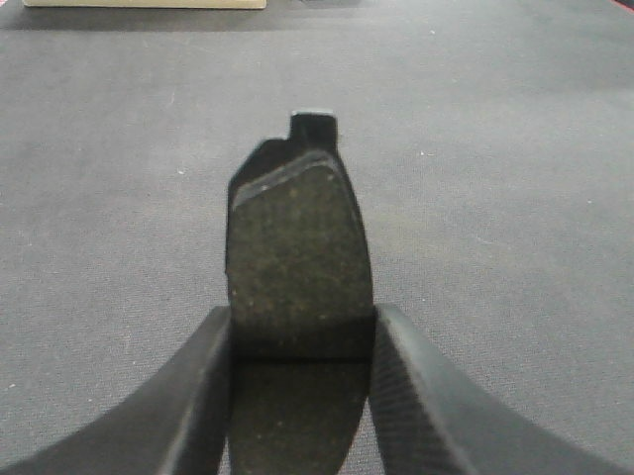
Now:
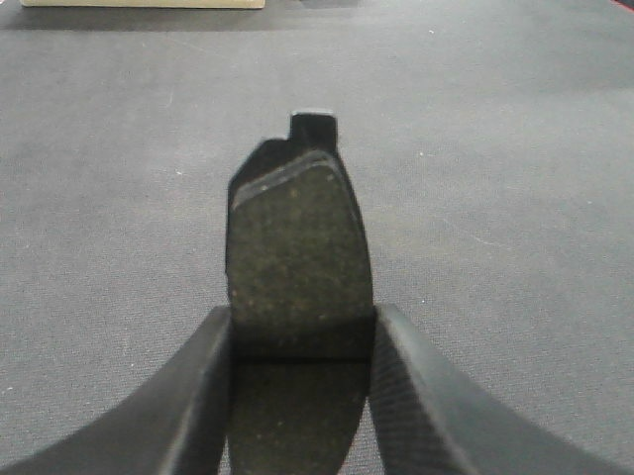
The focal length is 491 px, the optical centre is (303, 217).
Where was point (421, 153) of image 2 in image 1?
[422, 153]
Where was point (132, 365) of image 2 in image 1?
[134, 363]
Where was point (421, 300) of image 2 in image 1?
[421, 299]
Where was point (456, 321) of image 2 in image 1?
[456, 319]
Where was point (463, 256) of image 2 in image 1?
[463, 255]
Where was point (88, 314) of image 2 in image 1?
[90, 312]
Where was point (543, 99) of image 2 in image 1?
[544, 99]
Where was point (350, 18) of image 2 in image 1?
[351, 18]
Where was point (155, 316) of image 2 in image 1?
[156, 314]
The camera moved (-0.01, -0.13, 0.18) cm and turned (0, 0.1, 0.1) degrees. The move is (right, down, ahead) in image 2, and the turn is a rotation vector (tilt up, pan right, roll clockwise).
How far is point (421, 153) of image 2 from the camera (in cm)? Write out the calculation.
Same point in image 1: (422, 153)
Lens distortion: small
Without the rotation = (422, 153) rotated by (0, -0.1, -0.1) degrees = (421, 153)
Parallax in x = 421 − 421 = 0 px, too small to triangulate
Depth by eye ≈ 57.1 cm
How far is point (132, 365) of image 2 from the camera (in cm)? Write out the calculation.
Same point in image 1: (134, 363)
Lens distortion: small
Without the rotation = (134, 363) rotated by (0, -0.1, -0.1) degrees = (133, 363)
Parallax in y = 363 − 365 = -2 px, too small to triangulate
Depth by eye ≈ 35.0 cm
